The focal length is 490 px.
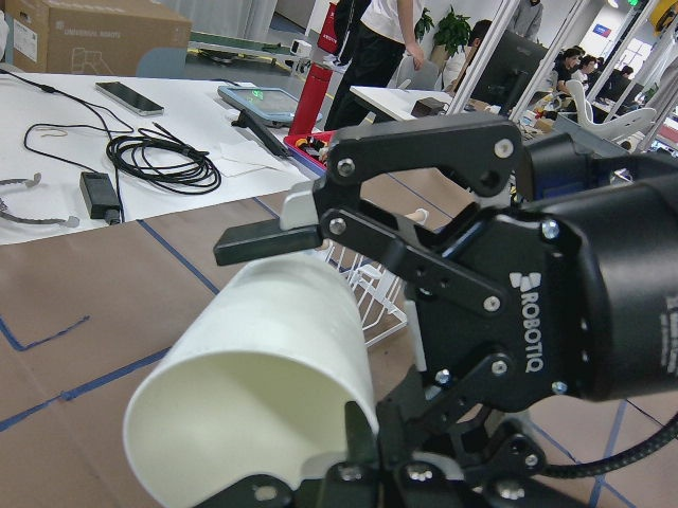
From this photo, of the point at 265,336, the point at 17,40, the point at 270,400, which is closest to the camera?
the point at 265,336

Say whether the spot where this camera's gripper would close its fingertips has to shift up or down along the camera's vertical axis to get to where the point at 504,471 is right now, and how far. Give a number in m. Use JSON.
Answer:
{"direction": "down", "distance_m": 0.028}

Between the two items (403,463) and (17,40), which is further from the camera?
(17,40)

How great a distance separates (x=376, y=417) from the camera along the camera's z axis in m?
0.146

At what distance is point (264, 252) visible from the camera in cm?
17.3

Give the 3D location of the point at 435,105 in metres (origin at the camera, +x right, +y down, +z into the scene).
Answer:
(0.433, -0.695, 2.261)

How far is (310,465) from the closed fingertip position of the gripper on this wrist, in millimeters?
41

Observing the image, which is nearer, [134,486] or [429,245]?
[429,245]

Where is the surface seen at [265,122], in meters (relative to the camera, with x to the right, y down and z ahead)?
(-0.219, -0.384, 1.407)

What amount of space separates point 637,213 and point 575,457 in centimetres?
65.2

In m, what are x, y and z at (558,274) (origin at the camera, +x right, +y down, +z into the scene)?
(0.073, 0.006, 0.164)

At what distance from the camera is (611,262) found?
151 mm

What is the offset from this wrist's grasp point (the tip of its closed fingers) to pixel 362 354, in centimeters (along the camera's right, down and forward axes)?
(-0.5, -2.3, 1.3)

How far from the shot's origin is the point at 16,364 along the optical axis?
0.486m

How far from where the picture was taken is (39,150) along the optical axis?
92.3 cm

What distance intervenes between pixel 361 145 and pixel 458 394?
0.309 feet

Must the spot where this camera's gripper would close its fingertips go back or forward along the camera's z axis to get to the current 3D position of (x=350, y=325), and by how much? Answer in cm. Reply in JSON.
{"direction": "forward", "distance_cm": 1.9}

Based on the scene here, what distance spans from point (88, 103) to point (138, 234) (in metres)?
0.613

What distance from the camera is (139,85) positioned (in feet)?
4.388

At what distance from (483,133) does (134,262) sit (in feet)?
2.006

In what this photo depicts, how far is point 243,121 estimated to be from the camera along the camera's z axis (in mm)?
1357

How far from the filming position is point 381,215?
0.177m

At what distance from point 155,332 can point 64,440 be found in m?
0.162

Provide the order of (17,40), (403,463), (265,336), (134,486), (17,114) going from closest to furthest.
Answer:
(403,463) < (265,336) < (134,486) < (17,114) < (17,40)

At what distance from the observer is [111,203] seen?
829mm

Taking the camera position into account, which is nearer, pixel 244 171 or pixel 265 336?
pixel 265 336

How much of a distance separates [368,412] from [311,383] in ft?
0.168
